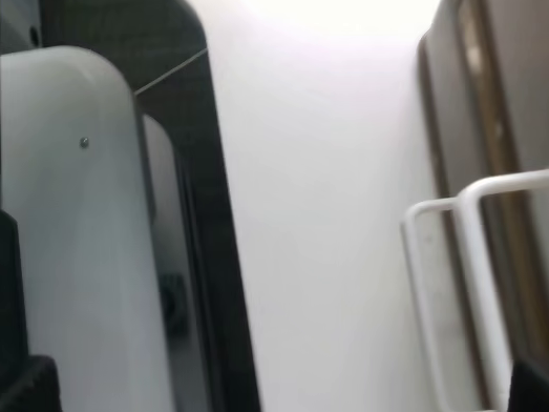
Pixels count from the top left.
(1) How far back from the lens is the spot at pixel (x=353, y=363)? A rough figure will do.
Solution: 35 centimeters.
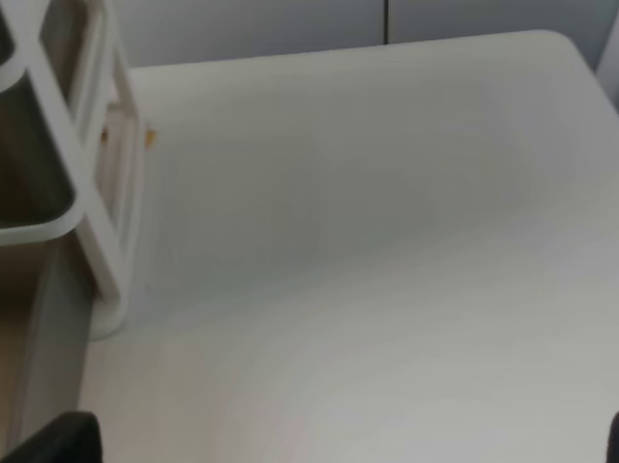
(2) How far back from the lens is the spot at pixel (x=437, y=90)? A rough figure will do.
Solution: 55 centimeters.
